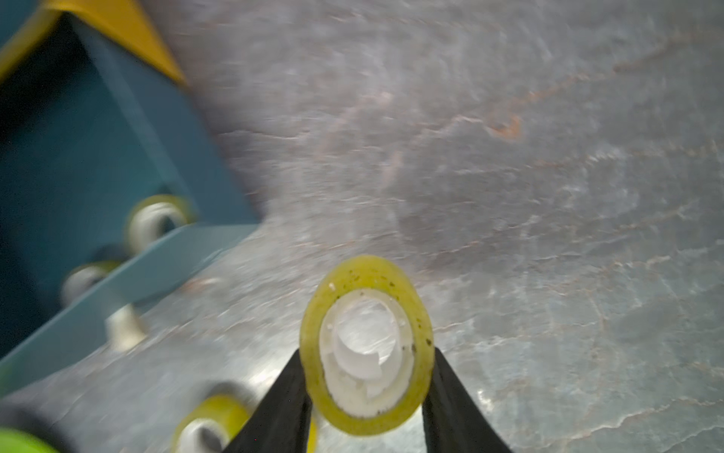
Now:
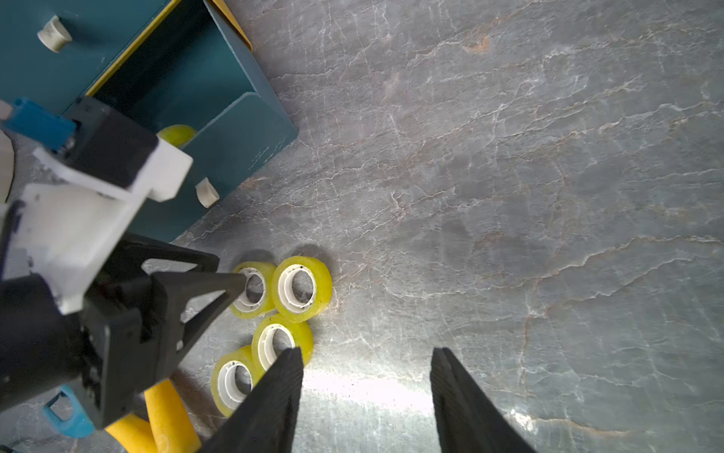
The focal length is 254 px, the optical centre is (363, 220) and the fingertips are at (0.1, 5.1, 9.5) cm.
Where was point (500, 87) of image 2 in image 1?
[532, 191]
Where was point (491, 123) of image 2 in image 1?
[519, 239]
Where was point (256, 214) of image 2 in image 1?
[207, 331]
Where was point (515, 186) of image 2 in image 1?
[545, 325]
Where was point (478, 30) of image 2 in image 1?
[507, 106]
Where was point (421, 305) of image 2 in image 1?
out of view
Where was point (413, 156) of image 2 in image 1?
[421, 273]
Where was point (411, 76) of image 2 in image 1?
[417, 160]
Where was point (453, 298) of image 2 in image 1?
out of view
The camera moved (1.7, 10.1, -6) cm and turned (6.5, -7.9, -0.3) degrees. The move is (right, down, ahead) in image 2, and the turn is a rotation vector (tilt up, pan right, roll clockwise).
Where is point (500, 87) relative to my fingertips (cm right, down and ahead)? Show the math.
Match in image 1: (532, 191)
Lens distortion: small
Corrected for the turn = (532, 191) rotated by (-6.5, 7.9, 0.3) degrees = (587, 219)
Disparity in y = 219 - 87 = 132 px
Pixels from centre = 219 - 220 = -1 px
Depth = (focal length * move down - pixels from centre * move ahead) / disparity = (254 * 10.1 - (-1) * (-6)) / 132 = (2565.4 - 6) / 132 = 2559.4 / 132 = 19.4 cm
Right of the camera ~ 10.5 cm
Down from the camera ~ -9.5 cm
Offset = (right, down, depth) - fingertips = (10.5, -9.5, 19.4) - (0.1, 5.1, 9.5) = (10.4, -14.6, 9.9) cm
Between the fingers? no
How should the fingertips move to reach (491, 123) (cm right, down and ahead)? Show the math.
Match in image 1: (519, 239)
Lens distortion: small
Corrected for the turn = (519, 239) rotated by (-6.5, 7.9, 0.3) degrees = (575, 273)
Disparity in y = 273 - 123 = 150 px
Pixels from centre = 273 - 220 = 53 px
Depth = (focal length * move down - pixels from centre * move ahead) / disparity = (254 * 10.1 - 53 * (-6)) / 150 = (2565.4 - (-318)) / 150 = 2883.4 / 150 = 19.2 cm
Right of the camera ~ 9.7 cm
Down from the camera ~ -6.9 cm
Offset = (right, down, depth) - fingertips = (9.7, -6.9, 19.2) - (0.1, 5.1, 9.5) = (9.6, -12.0, 9.7) cm
Between the fingers? no
